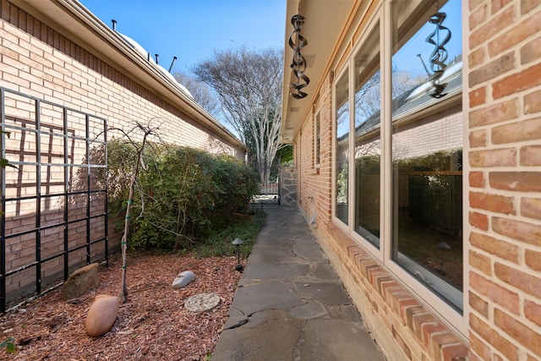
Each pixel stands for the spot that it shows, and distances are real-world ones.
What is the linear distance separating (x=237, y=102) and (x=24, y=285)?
14046 millimetres

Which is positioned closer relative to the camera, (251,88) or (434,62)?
(434,62)

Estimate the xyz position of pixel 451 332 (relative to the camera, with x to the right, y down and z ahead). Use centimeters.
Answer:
(83, 70, 118)

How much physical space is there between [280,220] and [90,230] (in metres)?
4.18

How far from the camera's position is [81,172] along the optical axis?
3.53 meters

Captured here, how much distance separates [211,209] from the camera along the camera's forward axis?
15.9 ft

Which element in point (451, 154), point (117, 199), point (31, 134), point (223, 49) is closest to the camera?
point (451, 154)

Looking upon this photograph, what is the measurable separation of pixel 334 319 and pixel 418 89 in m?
1.87

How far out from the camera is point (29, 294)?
8.99 feet

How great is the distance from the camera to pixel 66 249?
3.03 m

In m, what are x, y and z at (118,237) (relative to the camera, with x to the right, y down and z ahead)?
(-2.49, 0.93, 4.23)

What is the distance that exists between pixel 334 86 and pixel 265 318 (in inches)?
115

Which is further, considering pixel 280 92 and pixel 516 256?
pixel 280 92

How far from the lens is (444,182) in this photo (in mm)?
1677

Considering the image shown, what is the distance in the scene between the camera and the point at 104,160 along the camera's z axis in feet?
12.4

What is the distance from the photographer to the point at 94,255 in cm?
373

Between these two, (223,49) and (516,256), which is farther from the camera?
(223,49)

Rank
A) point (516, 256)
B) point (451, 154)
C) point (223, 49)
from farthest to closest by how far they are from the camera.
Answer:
point (223, 49)
point (451, 154)
point (516, 256)

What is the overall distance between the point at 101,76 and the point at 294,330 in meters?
4.29

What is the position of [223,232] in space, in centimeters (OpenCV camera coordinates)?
(-97, 106, 532)

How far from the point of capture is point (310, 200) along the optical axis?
18.6ft

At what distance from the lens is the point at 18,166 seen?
2699mm

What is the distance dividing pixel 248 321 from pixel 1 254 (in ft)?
7.65
